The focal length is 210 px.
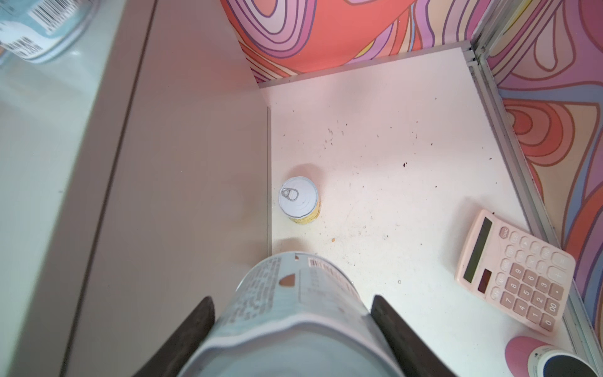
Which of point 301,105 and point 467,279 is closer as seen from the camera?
point 467,279

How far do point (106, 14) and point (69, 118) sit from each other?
0.08 meters

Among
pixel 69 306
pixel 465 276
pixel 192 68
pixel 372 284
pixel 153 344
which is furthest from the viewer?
pixel 372 284

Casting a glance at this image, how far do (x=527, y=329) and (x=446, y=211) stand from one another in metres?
0.18

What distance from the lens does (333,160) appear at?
459mm

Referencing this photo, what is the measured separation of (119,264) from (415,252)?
0.41 metres

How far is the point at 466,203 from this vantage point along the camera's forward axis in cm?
37.5

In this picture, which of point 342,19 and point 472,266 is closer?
point 472,266

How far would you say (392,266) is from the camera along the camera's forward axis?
14.62 inches

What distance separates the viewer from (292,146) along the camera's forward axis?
0.49 metres

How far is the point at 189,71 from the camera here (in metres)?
0.22

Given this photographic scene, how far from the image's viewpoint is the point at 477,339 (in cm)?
31.8

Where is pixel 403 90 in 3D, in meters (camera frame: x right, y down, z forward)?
(0.257, -0.204, 0.472)

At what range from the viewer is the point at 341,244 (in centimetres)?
40.2

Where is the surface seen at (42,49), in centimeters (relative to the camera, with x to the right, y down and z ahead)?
(-17.2, -9.0, 14.7)

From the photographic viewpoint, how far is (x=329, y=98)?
51.0 centimetres

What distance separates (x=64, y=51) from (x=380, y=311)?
0.25m

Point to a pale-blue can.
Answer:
[294, 283]
